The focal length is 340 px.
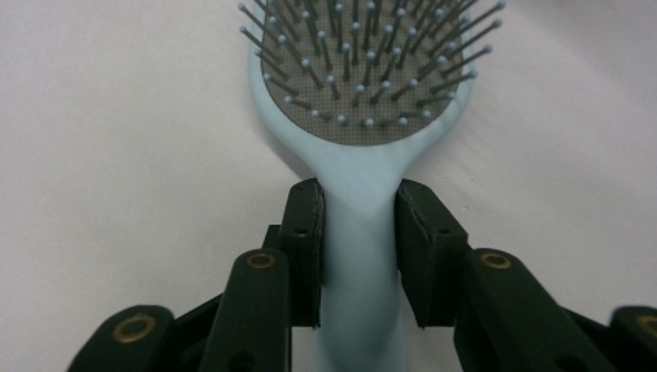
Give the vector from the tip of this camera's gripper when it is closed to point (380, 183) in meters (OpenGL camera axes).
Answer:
(0.005, 0.007, 0.021)

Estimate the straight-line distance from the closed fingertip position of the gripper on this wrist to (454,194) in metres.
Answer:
0.034

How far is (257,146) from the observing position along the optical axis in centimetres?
11.6

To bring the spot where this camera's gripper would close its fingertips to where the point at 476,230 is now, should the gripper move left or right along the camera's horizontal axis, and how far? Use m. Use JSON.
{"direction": "right", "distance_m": 0.040}

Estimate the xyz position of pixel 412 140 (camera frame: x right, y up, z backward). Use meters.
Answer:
(0.023, 0.012, -0.092)

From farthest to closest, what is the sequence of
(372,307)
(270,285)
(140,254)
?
(140,254) → (372,307) → (270,285)

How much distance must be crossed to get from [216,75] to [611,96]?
143mm

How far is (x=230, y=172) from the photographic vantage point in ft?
0.376

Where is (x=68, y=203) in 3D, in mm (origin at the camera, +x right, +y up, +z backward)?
(-87, -6, -112)

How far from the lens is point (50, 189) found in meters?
0.113

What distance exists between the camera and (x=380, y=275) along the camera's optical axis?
87 millimetres

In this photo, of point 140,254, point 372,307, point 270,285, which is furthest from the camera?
point 140,254

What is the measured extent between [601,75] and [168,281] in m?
0.168

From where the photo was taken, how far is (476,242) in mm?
111

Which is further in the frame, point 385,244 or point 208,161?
point 208,161

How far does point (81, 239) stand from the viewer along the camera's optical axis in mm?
110

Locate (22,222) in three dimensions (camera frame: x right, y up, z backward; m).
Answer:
(-0.101, -0.012, -0.111)

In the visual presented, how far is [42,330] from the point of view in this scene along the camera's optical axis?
104mm

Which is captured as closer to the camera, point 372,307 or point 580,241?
point 372,307

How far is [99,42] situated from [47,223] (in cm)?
6.8

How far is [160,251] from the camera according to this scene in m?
0.109

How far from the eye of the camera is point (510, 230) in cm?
11.1

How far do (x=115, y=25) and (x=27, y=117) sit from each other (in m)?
0.045

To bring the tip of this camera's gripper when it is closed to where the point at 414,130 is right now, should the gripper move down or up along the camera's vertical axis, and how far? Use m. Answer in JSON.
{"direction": "up", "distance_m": 0.021}

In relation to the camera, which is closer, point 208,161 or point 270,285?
point 270,285

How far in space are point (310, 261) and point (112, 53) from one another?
112 mm

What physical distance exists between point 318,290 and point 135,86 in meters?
0.100
